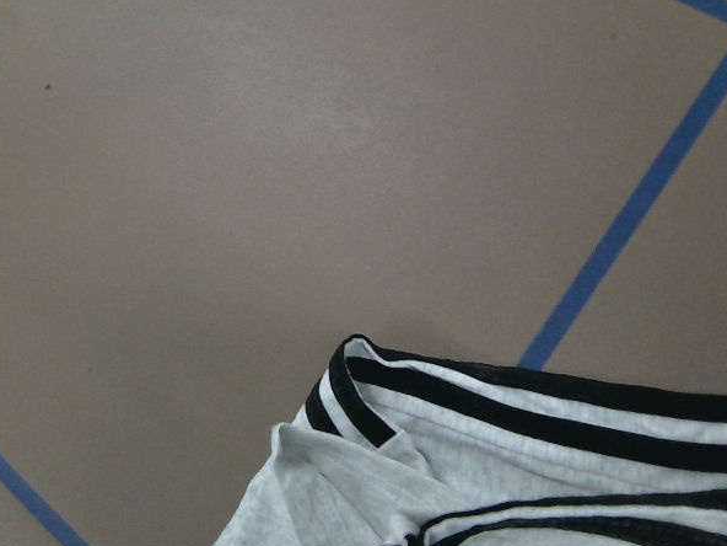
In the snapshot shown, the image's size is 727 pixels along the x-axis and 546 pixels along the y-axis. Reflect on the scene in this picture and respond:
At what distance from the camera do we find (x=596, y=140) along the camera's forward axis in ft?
0.86

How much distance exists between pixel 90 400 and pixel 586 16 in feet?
1.04

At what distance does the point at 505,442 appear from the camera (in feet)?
0.81

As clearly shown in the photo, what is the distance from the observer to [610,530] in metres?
0.23

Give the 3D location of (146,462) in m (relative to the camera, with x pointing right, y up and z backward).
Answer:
(-0.109, -0.095, -0.285)

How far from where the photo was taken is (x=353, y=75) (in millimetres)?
296

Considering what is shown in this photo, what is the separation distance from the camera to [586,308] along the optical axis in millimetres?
249

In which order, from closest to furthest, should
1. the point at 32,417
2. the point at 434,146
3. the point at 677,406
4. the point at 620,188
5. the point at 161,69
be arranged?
the point at 677,406 < the point at 620,188 < the point at 434,146 < the point at 32,417 < the point at 161,69

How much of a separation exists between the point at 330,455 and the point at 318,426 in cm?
1.5

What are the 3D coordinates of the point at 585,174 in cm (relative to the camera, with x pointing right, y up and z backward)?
(10.2, 4.5, -26.0)

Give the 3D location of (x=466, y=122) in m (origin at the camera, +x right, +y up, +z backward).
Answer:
(0.050, 0.074, -0.278)

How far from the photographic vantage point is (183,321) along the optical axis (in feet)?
0.96

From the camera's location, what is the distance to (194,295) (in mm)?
293

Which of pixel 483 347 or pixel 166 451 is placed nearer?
pixel 483 347

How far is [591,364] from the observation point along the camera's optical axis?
24.5 centimetres

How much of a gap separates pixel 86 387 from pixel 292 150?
166 mm

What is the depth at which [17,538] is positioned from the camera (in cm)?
29.4

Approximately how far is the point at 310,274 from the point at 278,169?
0.06 m

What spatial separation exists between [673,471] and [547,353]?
68 mm

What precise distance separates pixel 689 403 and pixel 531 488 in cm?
7.4

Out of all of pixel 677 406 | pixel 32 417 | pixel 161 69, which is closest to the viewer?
pixel 677 406

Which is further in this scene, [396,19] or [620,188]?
[396,19]

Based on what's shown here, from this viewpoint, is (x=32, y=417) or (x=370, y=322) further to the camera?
(x=32, y=417)
